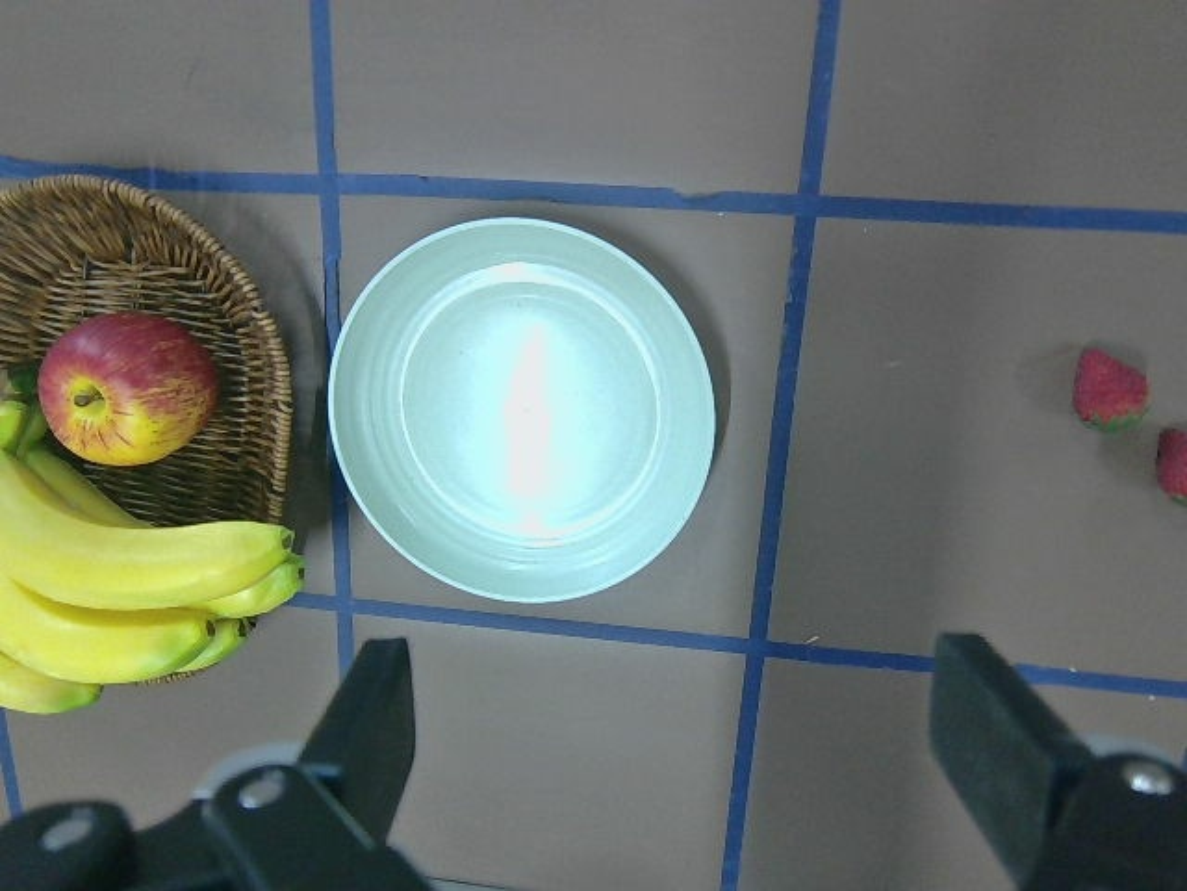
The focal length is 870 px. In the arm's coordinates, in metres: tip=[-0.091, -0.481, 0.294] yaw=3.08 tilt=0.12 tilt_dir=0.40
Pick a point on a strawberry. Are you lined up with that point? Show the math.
Strawberry: pixel (1110, 390)
Going straight down, the gripper lands at: (703, 379)
Offset right in the picture: about 0.185 m
Offset up in the picture: about -0.004 m
Picture right, in the arm's axes = (cos(yaw), sin(yaw)) = (cos(3.08), sin(3.08)) = (-0.998, 0.062)
Picture up, in the arm's axes = (-sin(yaw), cos(yaw)) = (-0.062, -0.998)
Move = offset right * picture right + offset up * picture up = 0.185 * (-0.998, 0.062) + (-0.004) * (-0.062, -0.998) = (-0.184, 0.015) m
Goal = tip + move = (-0.091, -0.481) + (-0.184, 0.015) = (-0.275, -0.466) m
Length of the move = sqrt((-0.184)^2 + 0.015^2) = 0.185 m
Lined up (within 0.02 m)? 0.185 >= 0.02, so no
